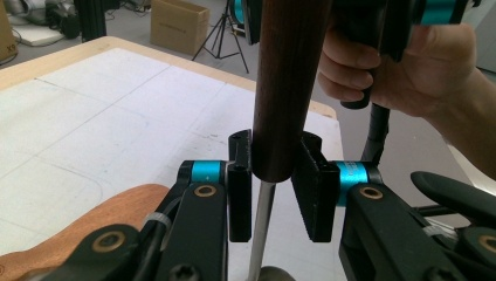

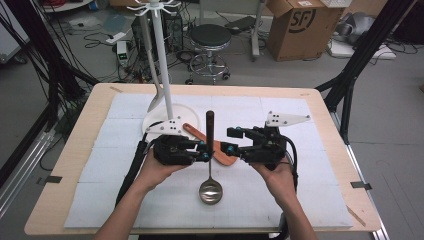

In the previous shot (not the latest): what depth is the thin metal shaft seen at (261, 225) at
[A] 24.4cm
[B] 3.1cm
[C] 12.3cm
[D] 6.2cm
[C] 12.3cm
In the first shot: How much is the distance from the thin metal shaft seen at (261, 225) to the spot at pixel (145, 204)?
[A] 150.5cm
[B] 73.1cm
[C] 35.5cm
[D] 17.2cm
[D] 17.2cm
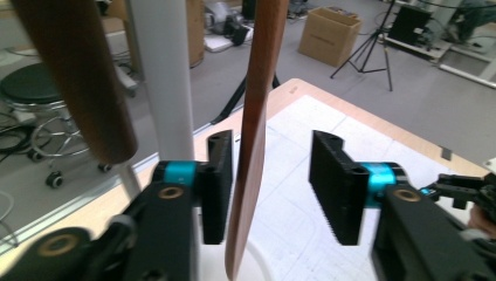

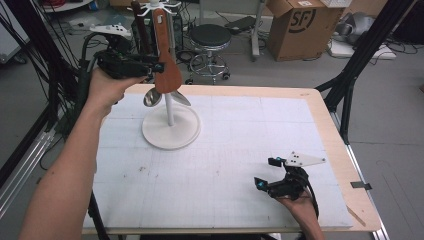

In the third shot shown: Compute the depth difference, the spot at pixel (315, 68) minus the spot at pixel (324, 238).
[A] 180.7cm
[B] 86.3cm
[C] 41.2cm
[A] 180.7cm
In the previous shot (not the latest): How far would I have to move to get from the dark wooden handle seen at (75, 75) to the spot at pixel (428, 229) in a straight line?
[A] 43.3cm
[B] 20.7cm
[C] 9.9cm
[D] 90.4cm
[C] 9.9cm
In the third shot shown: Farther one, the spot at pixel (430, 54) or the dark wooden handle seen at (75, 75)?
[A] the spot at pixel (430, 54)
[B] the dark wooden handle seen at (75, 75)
[A] the spot at pixel (430, 54)
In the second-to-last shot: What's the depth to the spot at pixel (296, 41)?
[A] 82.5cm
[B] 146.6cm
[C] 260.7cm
[C] 260.7cm
